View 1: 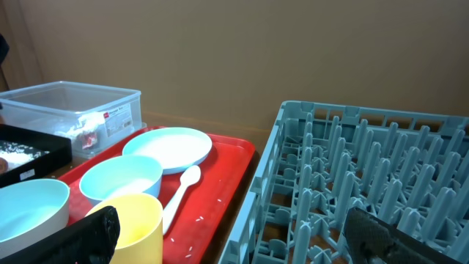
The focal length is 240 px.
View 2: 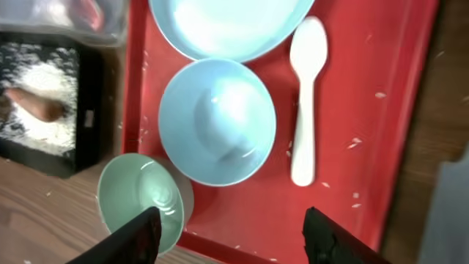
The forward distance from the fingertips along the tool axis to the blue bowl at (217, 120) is 17.7 cm.
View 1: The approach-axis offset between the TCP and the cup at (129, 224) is 12.2 cm.
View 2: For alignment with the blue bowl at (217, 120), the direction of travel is left.
